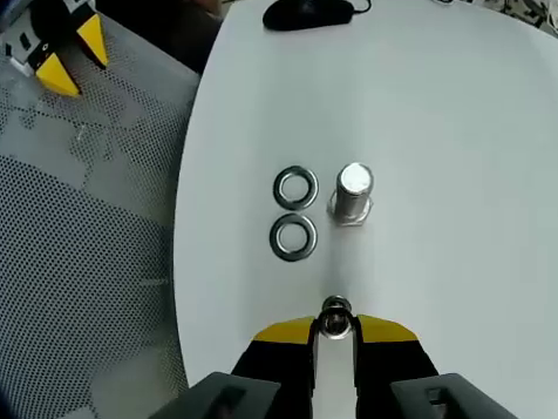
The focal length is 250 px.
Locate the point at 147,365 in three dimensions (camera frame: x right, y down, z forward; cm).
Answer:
(-14.2, 15.4, 18.9)

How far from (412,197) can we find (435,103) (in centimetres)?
10.1

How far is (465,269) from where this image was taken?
0.480 ft

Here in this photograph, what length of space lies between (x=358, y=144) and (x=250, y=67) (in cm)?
15.2

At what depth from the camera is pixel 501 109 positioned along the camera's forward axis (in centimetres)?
16.4

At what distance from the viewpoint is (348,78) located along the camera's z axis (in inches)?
8.20

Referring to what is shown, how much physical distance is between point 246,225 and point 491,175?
0.217m

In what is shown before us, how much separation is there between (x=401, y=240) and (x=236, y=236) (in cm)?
12.8

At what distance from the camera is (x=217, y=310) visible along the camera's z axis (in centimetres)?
18.7

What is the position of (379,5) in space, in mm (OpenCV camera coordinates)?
(121, -283, 231)

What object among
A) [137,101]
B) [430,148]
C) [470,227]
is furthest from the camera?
[137,101]

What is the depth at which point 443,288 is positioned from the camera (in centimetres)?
14.8

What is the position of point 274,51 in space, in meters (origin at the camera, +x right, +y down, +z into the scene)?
(-0.012, -0.178, 0.239)

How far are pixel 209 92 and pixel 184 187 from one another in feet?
0.361

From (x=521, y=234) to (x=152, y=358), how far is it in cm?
37.1

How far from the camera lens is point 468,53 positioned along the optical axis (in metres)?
0.186

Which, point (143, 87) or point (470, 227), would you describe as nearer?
point (470, 227)

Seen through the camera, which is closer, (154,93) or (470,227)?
(470,227)

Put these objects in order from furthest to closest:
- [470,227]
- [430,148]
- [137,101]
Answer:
[137,101]
[430,148]
[470,227]

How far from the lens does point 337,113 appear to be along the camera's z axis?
0.201 meters

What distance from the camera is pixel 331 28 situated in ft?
0.763

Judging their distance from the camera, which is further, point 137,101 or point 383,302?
point 137,101

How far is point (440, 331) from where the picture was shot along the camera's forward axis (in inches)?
5.55
